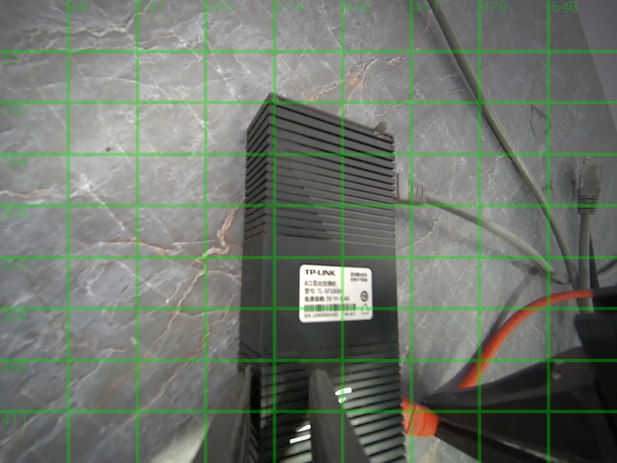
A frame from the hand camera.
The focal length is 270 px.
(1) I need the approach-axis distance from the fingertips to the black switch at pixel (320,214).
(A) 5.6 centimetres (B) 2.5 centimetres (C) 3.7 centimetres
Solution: (C) 3.7 centimetres
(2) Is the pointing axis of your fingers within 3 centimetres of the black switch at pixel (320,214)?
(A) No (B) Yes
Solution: (A) No
